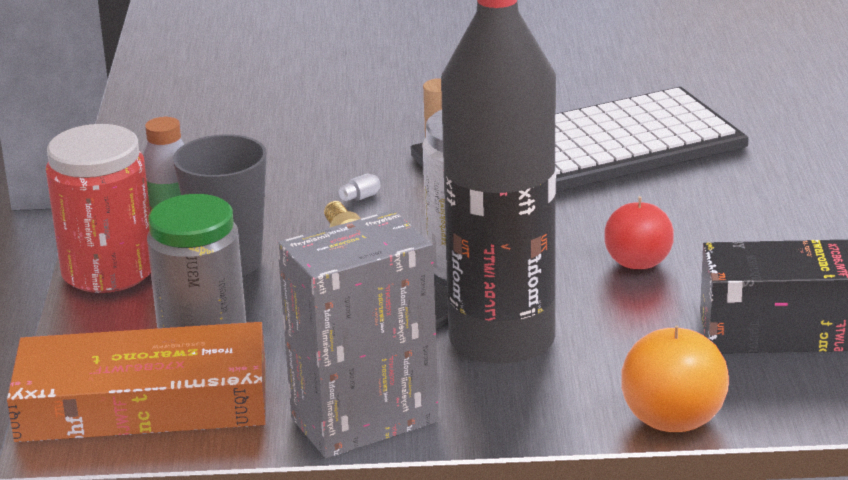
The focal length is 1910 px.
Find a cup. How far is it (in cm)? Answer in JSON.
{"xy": [231, 186], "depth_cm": 161.1}
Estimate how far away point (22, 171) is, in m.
3.465
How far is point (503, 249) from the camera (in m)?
1.481
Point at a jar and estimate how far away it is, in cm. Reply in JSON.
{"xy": [195, 262], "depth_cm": 151.3}
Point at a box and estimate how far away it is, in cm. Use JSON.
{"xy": [359, 331], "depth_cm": 138.9}
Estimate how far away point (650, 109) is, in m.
1.896
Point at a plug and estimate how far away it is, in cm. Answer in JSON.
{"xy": [360, 187], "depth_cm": 177.2}
